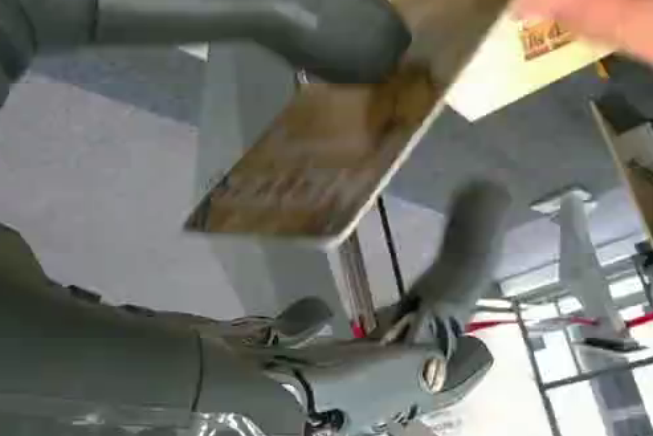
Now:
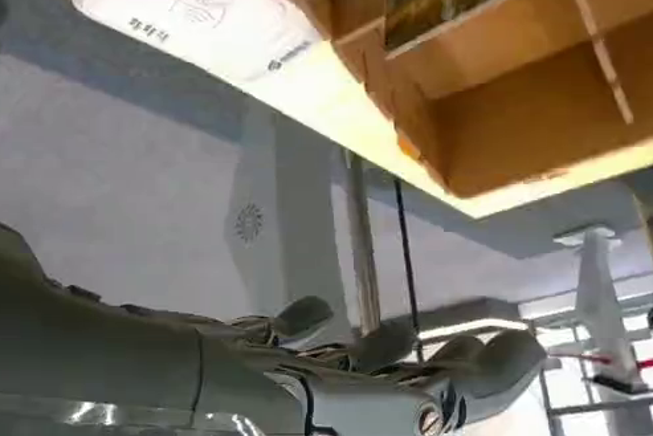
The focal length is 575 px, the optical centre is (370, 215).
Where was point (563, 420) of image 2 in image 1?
[555, 394]
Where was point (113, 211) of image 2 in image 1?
[71, 214]
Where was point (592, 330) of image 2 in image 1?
[578, 294]
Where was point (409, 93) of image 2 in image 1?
out of view
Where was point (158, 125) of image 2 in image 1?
[110, 110]
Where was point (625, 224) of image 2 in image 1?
[602, 186]
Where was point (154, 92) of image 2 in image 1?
[101, 71]
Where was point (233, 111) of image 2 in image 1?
[190, 89]
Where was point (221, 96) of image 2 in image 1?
[175, 71]
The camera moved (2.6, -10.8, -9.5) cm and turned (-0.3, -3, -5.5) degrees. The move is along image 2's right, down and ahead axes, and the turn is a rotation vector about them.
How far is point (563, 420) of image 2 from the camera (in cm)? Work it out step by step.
Match in image 1: (555, 394)
Lens distortion: small
Without the rotation = (555, 394) rotated by (0.3, 3, 5.5) degrees = (570, 412)
Shift in y = 412 − 420 = -8 px, too small to triangulate
Depth ≈ 509.1 cm
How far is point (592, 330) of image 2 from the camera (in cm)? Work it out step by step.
Match in image 1: (578, 294)
Lens distortion: small
Without the rotation = (578, 294) rotated by (0.3, 3, 5.5) degrees = (604, 314)
Shift in y = 314 − 330 = -16 px
Pixels from centre = 314 − 215 = 99 px
Depth = (focal length × move down − pixels from centre × move ahead) / shift = (575 × (-10.8) − 99 × (-9.5)) / (-16) = (-6210 − (-940.5)) / (-16) = -5269.5 / (-16) = 329.3 cm
